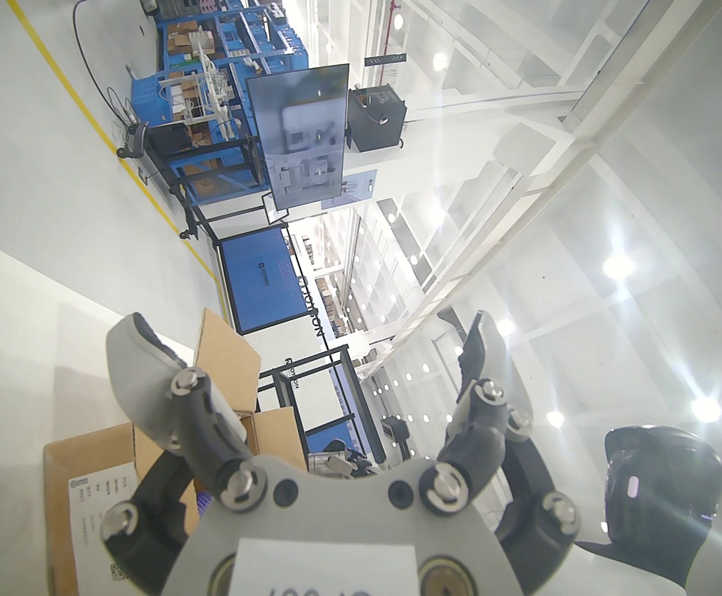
In camera coordinates, point <326, 375> has a depth of 3.31 meters.
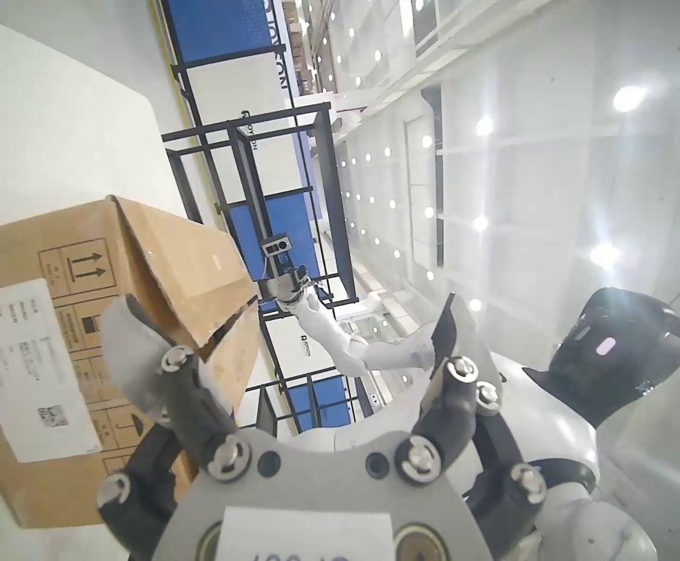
In camera coordinates, point <59, 342> has a depth of 0.16 meters.
